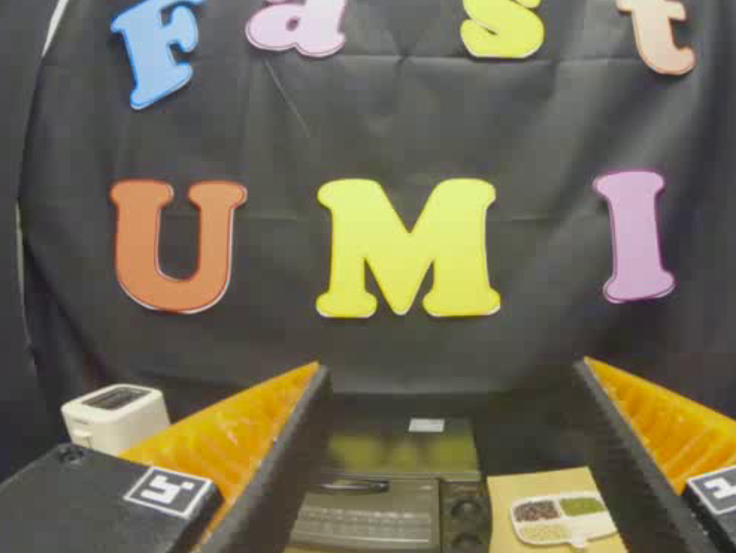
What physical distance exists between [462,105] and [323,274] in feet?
1.603

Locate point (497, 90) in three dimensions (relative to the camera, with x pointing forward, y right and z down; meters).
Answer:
(0.932, 0.267, -0.446)

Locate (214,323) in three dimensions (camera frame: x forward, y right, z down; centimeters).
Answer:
(96.6, -31.4, 11.8)

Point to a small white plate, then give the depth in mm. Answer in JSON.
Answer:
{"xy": [563, 519], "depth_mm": 635}

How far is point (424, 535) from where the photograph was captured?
0.514 meters

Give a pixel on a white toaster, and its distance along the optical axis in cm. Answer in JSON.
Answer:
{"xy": [117, 416], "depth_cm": 75.0}

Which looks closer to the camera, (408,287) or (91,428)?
(91,428)

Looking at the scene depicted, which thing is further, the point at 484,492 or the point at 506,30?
the point at 506,30

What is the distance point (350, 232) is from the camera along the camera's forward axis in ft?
3.126

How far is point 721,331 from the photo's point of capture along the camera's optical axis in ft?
2.739

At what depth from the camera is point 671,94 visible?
85.4 cm

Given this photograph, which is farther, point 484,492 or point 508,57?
point 508,57

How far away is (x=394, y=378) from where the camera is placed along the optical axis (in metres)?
0.919

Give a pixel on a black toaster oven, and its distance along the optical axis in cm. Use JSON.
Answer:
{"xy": [394, 499], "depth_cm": 52.2}

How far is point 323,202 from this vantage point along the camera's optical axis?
962 mm

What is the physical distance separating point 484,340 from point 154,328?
67.7 centimetres

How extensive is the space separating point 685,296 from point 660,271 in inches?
3.64

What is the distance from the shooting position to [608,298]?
2.844ft

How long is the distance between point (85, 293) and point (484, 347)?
34.42 inches

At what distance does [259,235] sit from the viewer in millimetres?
967
